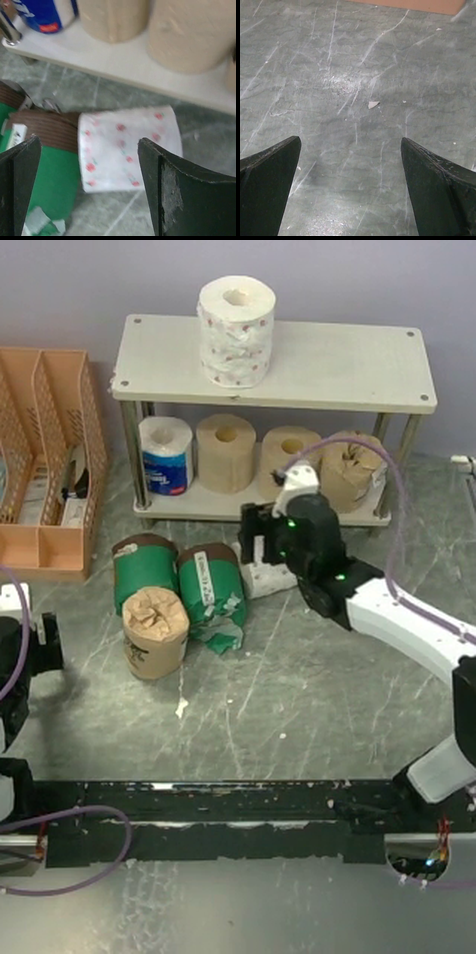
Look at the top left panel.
1. How far must I push the gripper forward so the fingertips line up with the silver shelf post located at (4, 22), in cm? A rough figure will do. Number only.
22
2. For alignment with the silver shelf post located at (4, 22), would you move the gripper left or right?
left
